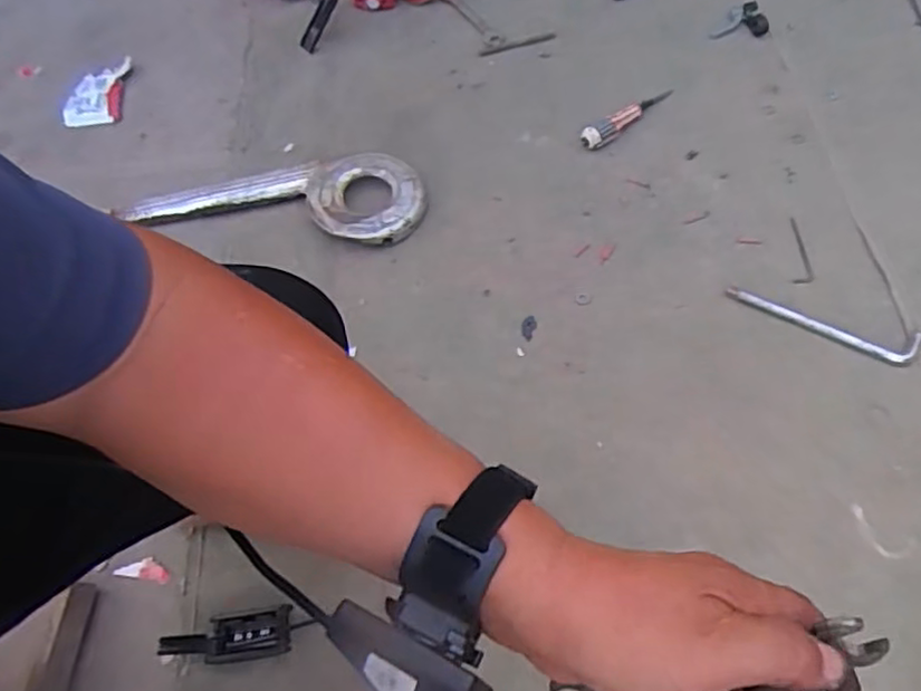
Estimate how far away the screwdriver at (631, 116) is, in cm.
109.6
